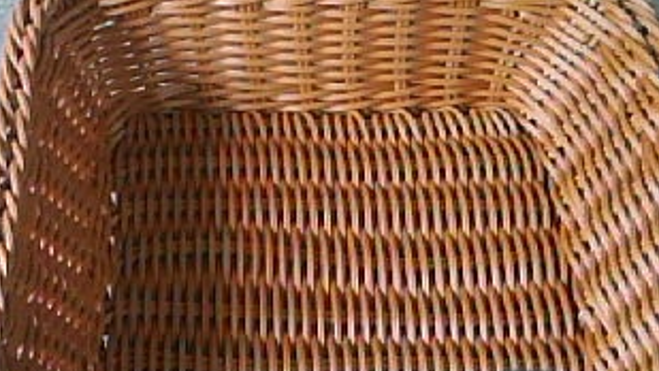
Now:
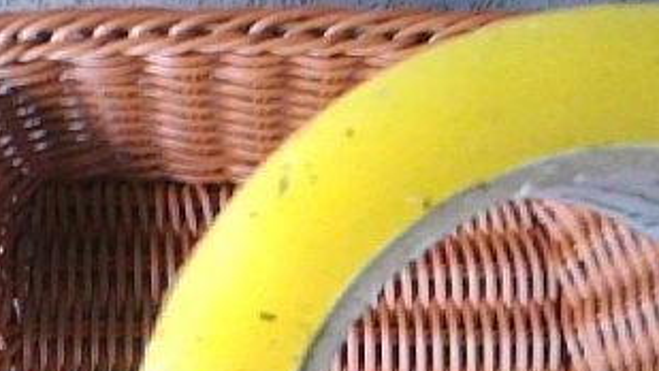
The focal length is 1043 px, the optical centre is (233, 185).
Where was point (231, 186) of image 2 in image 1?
[279, 113]
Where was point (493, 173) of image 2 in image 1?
moved
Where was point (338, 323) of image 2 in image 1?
moved
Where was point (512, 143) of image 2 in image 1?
out of view
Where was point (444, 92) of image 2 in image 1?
moved
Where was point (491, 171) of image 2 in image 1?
moved
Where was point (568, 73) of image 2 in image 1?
out of view
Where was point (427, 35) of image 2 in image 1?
out of view
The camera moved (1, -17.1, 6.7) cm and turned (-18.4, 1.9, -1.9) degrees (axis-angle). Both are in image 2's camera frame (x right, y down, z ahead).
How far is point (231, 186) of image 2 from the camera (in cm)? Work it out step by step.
In image 1: (279, 113)
Lens distortion: small
With the camera's turn undone = (279, 113) rotated by (18.4, -1.9, 1.9) degrees = (255, -242)
Disparity in y = -242 - 186 = -428 px
Pixels from centre = -242 - 185 = -427 px
Depth = (focal length · move down - pixels from centre · move ahead) / disparity = (1043 · (-17.1) - (-427) · 6.7) / (-428) = (-17835.3 - (-2860.9)) / (-428) = -14974.4 / (-428) = 35.0 cm
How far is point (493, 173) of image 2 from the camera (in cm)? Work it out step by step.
In image 1: it moved, so can't triangulate
Depth ≈ 9.8 cm
